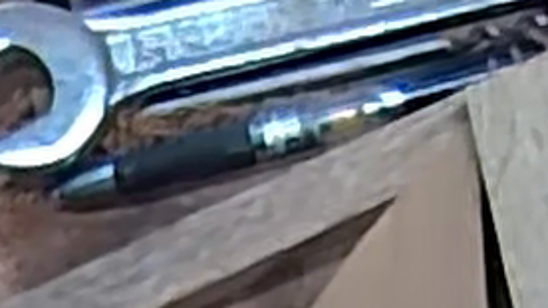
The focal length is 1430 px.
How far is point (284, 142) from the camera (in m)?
0.386
